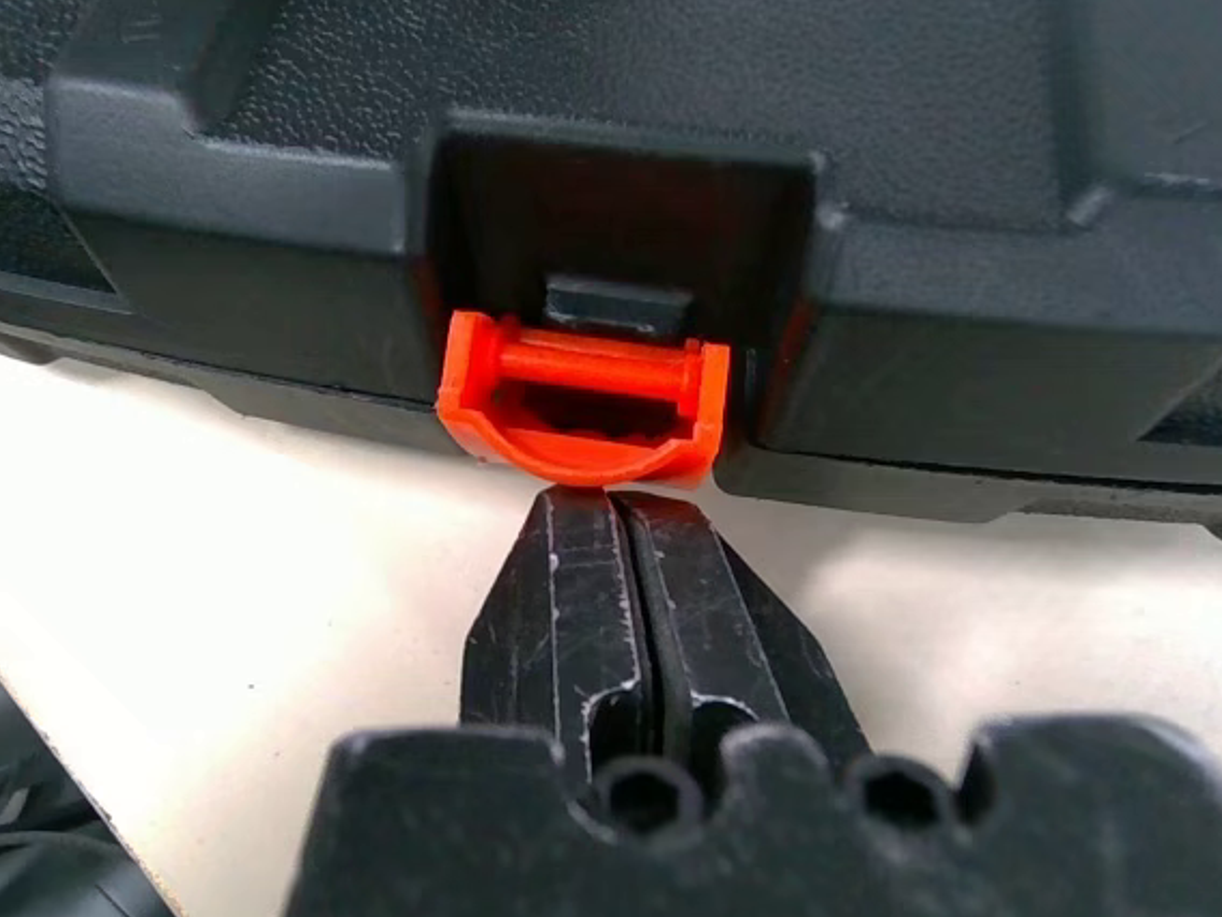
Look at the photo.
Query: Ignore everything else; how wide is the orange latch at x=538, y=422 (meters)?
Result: 0.015 meters
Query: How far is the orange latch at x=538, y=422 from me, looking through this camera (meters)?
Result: 0.088 meters
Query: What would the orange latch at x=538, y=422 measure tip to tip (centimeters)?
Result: 2.5 centimeters
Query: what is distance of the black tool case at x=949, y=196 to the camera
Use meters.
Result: 0.062 meters
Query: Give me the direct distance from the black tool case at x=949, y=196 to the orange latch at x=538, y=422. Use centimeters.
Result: 4.3 centimeters
